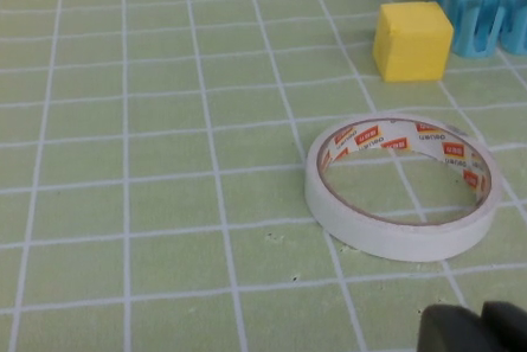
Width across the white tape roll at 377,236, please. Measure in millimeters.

Maybe 92 millimeters.

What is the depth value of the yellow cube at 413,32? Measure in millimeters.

It's about 443 millimeters away.

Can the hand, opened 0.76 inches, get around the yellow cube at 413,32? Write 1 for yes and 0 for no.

0

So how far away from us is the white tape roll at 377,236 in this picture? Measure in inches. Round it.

Approximately 13 inches.

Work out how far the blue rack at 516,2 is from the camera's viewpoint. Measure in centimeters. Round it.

It's 46 centimeters away.

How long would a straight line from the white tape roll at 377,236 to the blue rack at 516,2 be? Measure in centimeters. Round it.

It comes to 22 centimeters.

